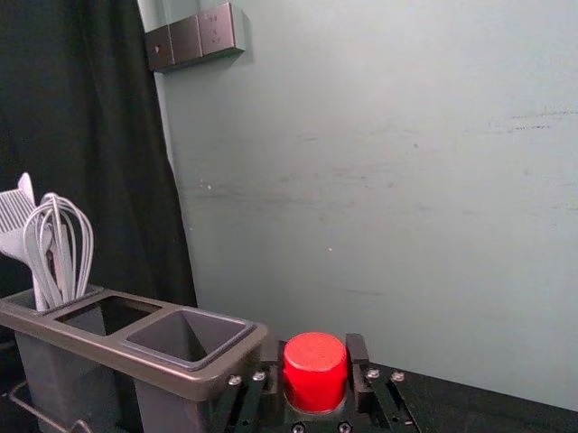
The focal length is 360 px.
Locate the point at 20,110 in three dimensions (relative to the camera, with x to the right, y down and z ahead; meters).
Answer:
(-0.542, -0.217, 0.713)

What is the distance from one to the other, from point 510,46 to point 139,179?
2.629 ft

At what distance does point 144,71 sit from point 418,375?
2.779 feet

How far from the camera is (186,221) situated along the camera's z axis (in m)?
0.954

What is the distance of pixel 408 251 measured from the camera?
2.207ft

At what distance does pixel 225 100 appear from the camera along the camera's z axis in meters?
0.806

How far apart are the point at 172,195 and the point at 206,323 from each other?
0.742 metres

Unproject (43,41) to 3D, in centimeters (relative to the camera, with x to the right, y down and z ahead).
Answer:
(-50.4, -36.4, 72.6)

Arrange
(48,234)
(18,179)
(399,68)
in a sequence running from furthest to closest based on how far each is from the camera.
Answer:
(18,179)
(399,68)
(48,234)

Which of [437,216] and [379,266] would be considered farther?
[379,266]

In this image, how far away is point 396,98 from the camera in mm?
623

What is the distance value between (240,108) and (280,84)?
11.3 centimetres

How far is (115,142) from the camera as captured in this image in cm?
83.6

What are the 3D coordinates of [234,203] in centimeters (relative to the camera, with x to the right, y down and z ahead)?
(-13.0, -3.3, 85.8)

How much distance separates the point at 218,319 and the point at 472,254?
538mm

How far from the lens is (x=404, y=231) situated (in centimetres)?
66.9

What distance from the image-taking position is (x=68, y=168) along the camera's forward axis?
2.574 ft

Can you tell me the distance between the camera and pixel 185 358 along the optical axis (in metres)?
0.242

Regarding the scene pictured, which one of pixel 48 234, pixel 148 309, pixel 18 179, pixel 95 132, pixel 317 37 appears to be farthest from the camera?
pixel 95 132

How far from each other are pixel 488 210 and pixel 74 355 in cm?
60.3

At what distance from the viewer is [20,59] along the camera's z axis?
0.703m

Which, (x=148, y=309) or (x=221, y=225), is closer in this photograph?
(x=148, y=309)
